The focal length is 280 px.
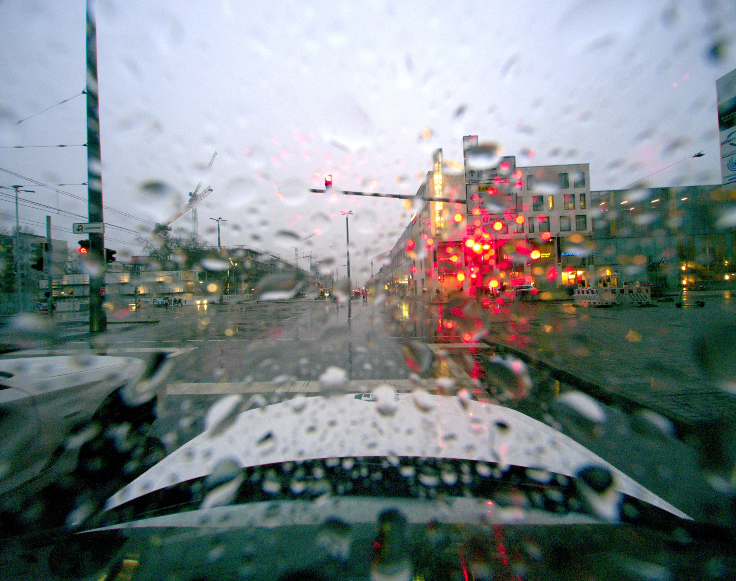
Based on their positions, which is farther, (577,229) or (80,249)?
(577,229)

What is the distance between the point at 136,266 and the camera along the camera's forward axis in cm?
1159

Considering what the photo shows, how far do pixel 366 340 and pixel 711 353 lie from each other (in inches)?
280

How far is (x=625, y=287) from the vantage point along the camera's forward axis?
609 inches

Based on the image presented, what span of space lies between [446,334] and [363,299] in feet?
128

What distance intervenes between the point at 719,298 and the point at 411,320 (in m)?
41.9

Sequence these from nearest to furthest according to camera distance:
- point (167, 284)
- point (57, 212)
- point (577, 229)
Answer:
point (57, 212), point (577, 229), point (167, 284)

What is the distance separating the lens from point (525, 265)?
4547 cm

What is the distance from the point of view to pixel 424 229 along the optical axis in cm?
1180

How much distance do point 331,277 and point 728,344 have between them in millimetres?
37363

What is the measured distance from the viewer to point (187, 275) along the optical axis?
6953 cm

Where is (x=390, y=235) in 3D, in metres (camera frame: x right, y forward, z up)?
(3.63, 56.71, 10.85)

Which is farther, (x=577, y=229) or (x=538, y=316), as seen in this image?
(x=577, y=229)

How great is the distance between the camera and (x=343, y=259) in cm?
4052

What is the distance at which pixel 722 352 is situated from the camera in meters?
5.15

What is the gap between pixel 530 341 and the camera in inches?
279

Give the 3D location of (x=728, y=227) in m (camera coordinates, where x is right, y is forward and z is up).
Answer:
(60.92, 47.21, 10.35)

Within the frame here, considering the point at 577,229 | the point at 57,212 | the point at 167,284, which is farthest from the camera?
the point at 167,284

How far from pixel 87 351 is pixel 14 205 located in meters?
12.3

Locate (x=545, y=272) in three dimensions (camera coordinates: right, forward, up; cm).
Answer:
(3025, 4836, 281)

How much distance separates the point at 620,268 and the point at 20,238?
1127 inches

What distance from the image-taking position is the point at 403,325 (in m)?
57.2

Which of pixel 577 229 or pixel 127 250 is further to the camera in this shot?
pixel 577 229
